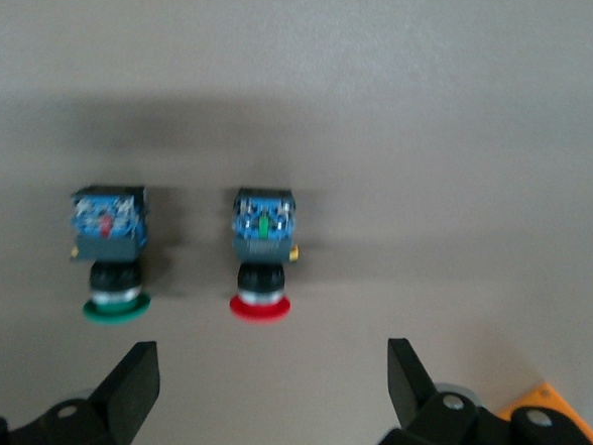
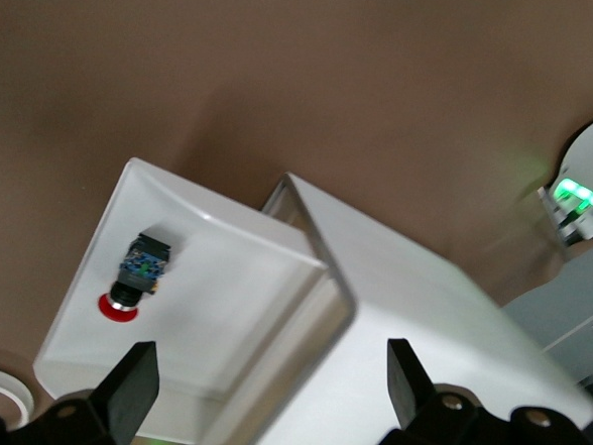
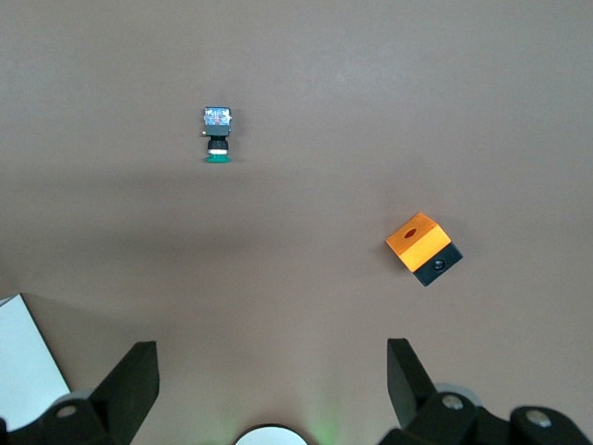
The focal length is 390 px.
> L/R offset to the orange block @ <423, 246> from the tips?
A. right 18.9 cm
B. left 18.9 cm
A
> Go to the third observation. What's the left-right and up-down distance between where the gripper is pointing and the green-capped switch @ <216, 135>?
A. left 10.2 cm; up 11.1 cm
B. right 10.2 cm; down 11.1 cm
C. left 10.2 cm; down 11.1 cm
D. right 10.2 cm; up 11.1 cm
A
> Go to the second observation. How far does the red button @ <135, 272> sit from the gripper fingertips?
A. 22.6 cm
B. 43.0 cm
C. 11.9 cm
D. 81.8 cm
A
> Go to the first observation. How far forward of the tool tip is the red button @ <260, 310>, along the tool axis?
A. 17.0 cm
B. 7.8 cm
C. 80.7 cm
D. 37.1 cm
B
